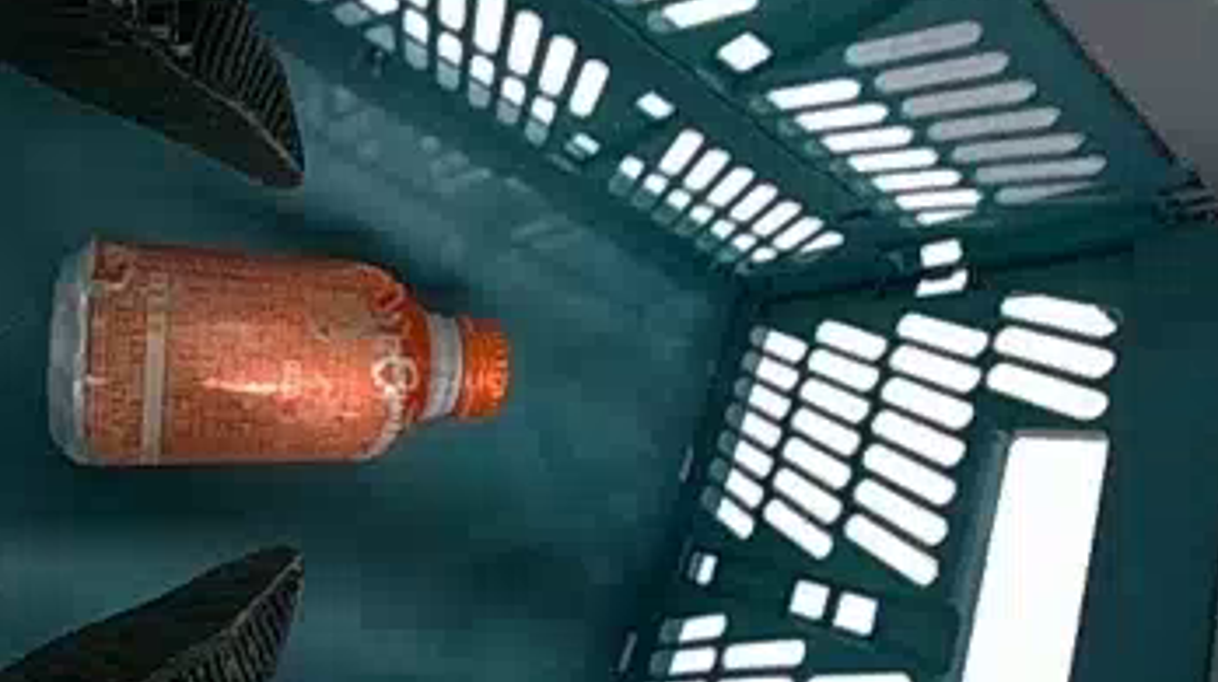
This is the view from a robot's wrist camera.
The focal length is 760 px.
Is the breadth of the orange bottle smaller than 40 mm? No.
Determine the length of the orange bottle. Reply in plain English. About 129 mm.
How far from the camera would you say the orange bottle is? Reply in plain English. Somewhere near 210 mm.
